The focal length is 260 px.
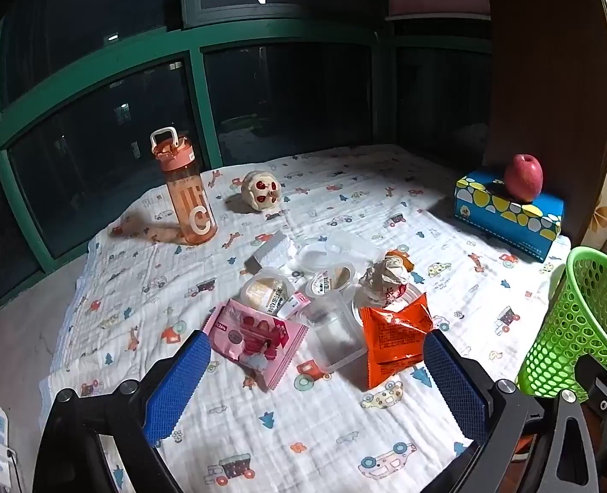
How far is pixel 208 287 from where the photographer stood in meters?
0.40

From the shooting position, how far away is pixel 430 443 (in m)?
0.17

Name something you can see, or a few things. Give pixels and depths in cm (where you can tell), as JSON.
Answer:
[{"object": "red apple", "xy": [524, 178], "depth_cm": 31.6}, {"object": "green mesh basket", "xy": [588, 322]}, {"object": "skull-like toy", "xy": [262, 190], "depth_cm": 53.6}, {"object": "crumpled paper ball", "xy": [385, 278], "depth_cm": 29.0}, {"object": "pink wrapper", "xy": [257, 337], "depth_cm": 28.6}, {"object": "orange wrapper", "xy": [394, 337], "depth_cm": 24.6}]

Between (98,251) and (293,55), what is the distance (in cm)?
75.9

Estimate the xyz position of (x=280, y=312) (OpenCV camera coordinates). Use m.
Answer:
(-0.027, 0.079, 0.305)

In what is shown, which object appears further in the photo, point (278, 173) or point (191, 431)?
point (278, 173)

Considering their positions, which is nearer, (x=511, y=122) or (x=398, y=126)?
(x=511, y=122)

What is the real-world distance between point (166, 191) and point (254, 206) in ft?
0.90

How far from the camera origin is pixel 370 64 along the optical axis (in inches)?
29.06

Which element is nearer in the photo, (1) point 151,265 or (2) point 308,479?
(2) point 308,479

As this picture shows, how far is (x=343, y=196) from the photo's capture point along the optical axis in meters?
0.60

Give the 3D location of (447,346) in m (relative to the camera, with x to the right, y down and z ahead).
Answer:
(0.057, 0.039, 0.088)

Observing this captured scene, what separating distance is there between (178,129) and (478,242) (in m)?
0.74

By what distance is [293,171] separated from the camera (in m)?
0.75

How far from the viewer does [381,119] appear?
0.86m

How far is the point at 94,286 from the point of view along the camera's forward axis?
1.402 feet

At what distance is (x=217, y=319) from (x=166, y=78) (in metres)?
0.60

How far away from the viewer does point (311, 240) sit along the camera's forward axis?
467 mm
